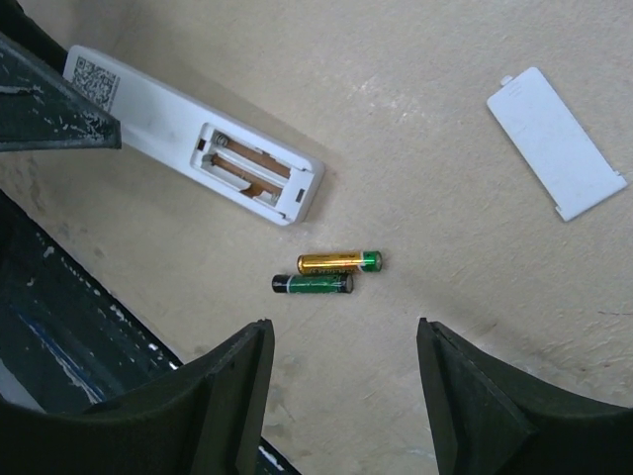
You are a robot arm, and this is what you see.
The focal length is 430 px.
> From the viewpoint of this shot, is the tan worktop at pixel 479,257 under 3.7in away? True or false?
False
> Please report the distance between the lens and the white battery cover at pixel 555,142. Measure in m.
The depth is 0.168m.
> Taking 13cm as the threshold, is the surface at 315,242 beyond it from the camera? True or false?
True
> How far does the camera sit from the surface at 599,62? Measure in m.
Maybe 0.161m.
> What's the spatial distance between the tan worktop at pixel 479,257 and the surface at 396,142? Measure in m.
Straight line: 0.066m.
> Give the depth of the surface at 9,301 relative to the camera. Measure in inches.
Roughly 13.5in.
